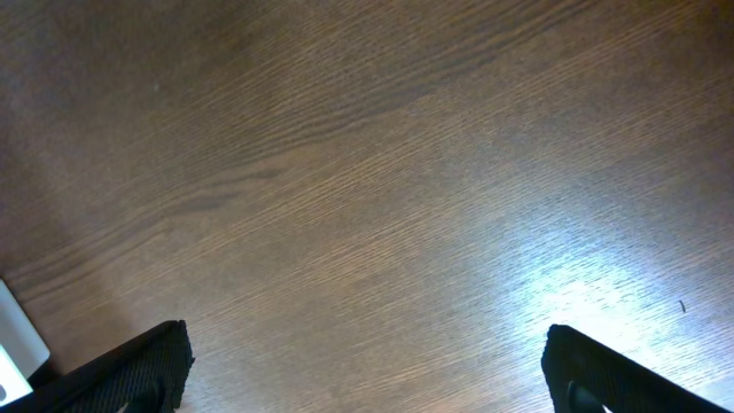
What's the z-distance of point (291, 47) from the camera? A rough figure will do. Say it as you would aloud.
Answer: Twenty-six centimetres.
Depth of point (180, 59) from the viewer? A rough figure will do. Say it as you would aloud.
Answer: Twenty-six centimetres.
If I'm looking through this camera, how far away is point (151, 139)? A rough figure will do. Say it as you would aloud.
Answer: Twenty-eight centimetres.
What distance separates point (123, 121) from point (262, 201)? A rough figure will do. Say it as you would aloud.
Answer: Twelve centimetres.
what depth is point (123, 121) at
A rough figure will do. Say it as you would aloud.
Answer: Twenty-eight centimetres.
Find the depth of point (211, 87). A rough figure will do. Say it as you would aloud.
Answer: Twenty-seven centimetres.
Check: point (262, 201) nearer than 60 centimetres to camera? True or false?
Answer: True.
